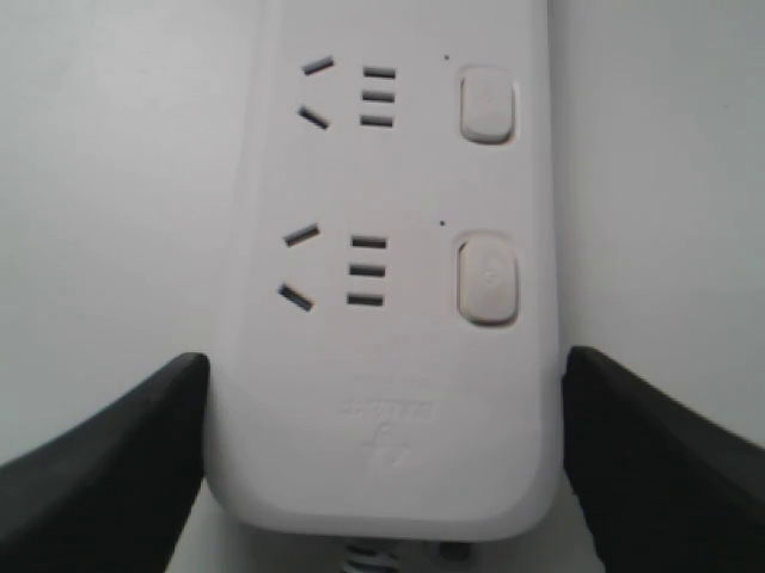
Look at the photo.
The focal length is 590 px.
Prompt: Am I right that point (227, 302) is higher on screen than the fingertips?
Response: Yes.

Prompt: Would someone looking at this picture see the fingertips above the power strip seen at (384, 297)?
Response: No.

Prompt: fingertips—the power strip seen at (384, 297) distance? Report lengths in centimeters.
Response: The gap is 2.5cm.

